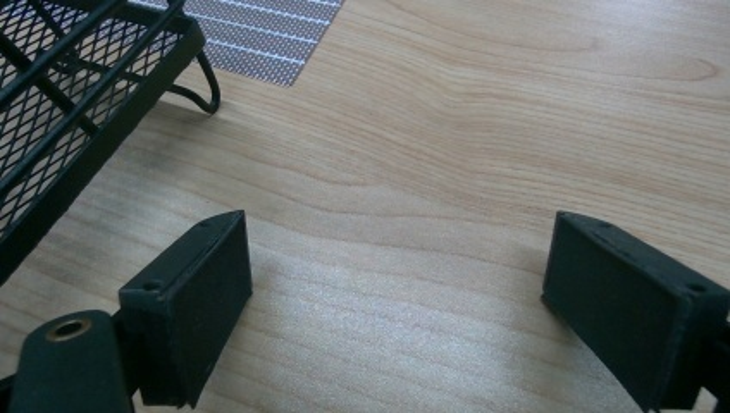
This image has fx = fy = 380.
Please determine whether the tabletop near (482, 129) is closer to the camera than the black basket near (61, 95).
A. Yes
B. No
Answer: B
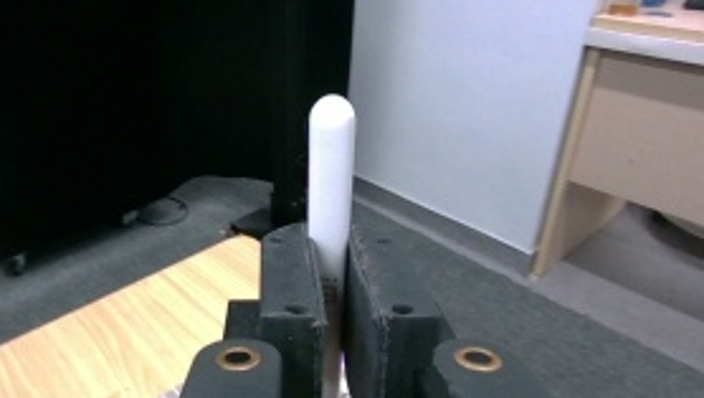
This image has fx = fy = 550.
Please determine whether the point at (662, 69) is closer to the camera than the slim white round-tipped plastic chopstick near (330, 186).
A. No
B. Yes
Answer: A
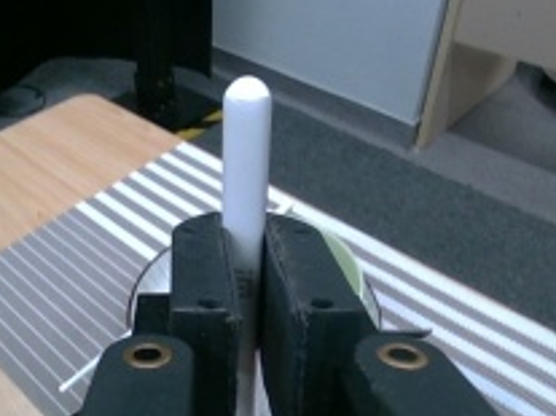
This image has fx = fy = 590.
Please determine whether the white chopstick near (245, 132) is closer to the camera than the point at (366, 411).
A. No
B. Yes
Answer: A
